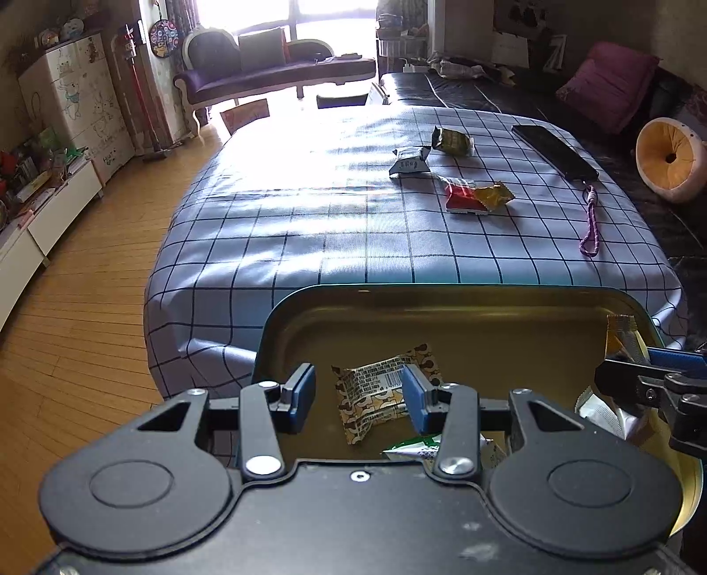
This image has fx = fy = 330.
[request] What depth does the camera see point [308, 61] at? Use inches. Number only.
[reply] 89.1
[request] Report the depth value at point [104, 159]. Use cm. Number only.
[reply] 181.0
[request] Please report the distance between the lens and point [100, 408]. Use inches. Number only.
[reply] 30.6
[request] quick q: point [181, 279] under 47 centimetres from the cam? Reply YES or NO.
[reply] YES.
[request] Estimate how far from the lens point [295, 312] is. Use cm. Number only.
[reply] 23.3
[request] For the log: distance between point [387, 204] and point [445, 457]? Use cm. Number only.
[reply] 32.5
